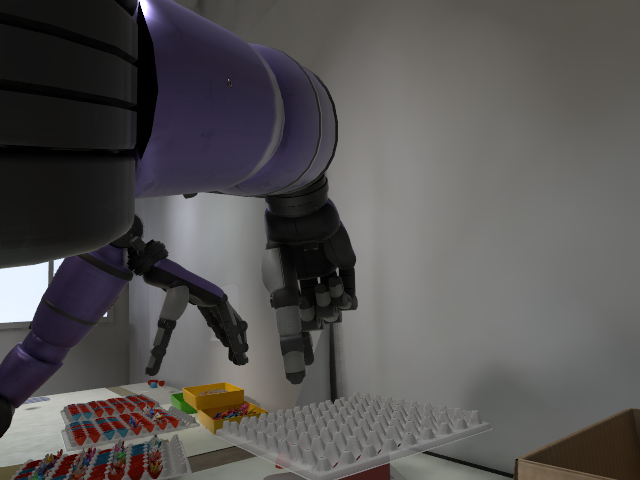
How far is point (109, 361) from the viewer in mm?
3236

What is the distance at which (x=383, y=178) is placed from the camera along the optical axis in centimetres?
101.7

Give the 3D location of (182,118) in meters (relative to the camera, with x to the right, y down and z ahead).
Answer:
(-0.056, -0.050, 0.188)

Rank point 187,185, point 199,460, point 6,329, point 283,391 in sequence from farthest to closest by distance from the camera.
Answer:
point 6,329, point 283,391, point 199,460, point 187,185

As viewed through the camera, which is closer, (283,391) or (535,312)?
(535,312)

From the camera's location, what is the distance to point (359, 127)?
3.596 ft

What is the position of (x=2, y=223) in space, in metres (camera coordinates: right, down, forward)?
(-0.080, -0.004, 0.116)

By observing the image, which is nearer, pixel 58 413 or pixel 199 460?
pixel 199 460

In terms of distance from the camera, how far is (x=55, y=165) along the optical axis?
0.404ft

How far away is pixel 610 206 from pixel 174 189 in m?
0.618

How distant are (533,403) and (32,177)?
0.771 metres

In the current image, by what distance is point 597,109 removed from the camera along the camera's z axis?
25.44 inches

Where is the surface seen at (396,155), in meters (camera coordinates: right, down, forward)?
(0.163, -0.181, 0.985)

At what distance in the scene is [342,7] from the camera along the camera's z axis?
1167 millimetres

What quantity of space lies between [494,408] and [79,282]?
82.4cm

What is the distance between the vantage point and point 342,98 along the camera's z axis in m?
1.159

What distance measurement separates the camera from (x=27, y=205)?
0.391 feet

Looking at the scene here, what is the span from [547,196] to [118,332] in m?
3.236

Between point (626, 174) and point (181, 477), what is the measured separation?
0.891 meters

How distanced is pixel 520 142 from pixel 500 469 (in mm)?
538

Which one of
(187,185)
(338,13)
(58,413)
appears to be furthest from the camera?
(58,413)

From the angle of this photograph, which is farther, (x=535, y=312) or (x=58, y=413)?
(x=58, y=413)

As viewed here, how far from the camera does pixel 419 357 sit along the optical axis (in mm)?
915
